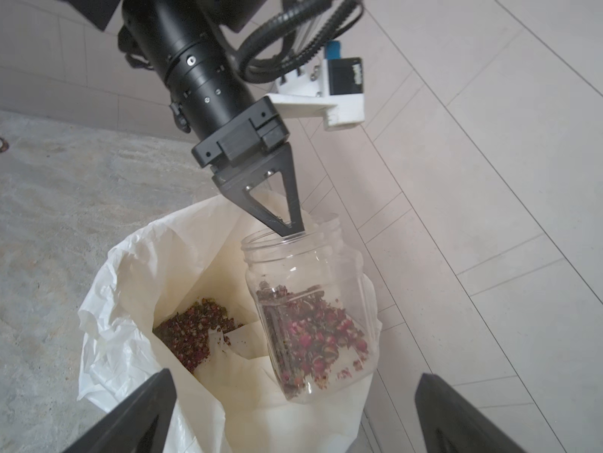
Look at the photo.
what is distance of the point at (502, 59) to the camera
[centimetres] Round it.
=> 39 cm.
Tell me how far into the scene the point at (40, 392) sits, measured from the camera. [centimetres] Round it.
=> 32 cm.
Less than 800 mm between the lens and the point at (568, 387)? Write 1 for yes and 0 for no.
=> 1
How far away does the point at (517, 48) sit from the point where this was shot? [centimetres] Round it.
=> 38 cm.
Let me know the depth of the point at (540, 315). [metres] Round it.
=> 0.37 m.
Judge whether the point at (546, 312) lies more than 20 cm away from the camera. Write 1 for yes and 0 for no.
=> 1
